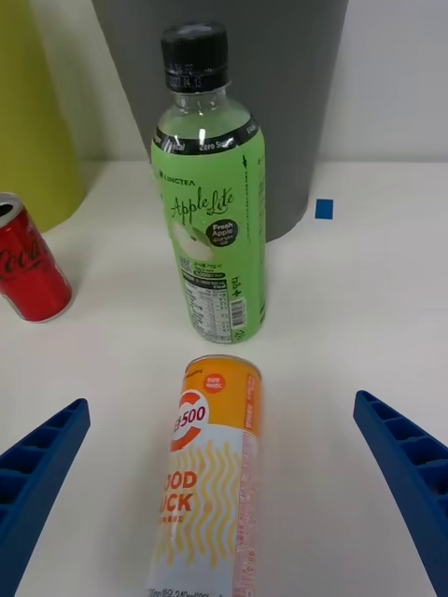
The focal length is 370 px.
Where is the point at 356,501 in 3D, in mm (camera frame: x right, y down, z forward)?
(80, 121, 216)

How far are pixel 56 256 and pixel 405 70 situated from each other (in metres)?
0.418

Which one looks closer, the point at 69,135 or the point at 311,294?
the point at 311,294

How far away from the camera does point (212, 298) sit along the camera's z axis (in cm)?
25.1

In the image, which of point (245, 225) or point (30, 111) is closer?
point (245, 225)

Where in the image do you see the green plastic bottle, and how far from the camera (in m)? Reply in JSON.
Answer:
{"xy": [210, 186], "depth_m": 0.185}

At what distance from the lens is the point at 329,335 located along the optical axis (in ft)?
0.966

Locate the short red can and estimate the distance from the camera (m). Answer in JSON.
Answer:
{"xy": [28, 271], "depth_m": 0.289}

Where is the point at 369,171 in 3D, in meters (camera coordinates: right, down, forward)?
(0.178, -0.156, 0.443)

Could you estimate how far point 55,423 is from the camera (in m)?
0.130

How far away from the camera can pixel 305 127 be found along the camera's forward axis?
0.298 m

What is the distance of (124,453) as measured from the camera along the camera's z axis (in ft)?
0.810

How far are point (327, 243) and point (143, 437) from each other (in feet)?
0.810

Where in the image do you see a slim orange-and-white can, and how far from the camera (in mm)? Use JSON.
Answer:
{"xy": [210, 476], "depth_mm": 184}

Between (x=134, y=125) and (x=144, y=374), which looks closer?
(x=144, y=374)

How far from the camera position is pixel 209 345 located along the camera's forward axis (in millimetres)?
299

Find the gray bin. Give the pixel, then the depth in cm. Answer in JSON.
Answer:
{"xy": [289, 102], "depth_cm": 26.8}

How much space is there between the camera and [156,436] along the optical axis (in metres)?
0.253

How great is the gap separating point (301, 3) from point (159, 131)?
0.127 m

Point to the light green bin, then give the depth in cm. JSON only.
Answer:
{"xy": [33, 122], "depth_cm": 35.4}

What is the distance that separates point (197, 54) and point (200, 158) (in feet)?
0.139

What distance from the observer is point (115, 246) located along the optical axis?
0.391m
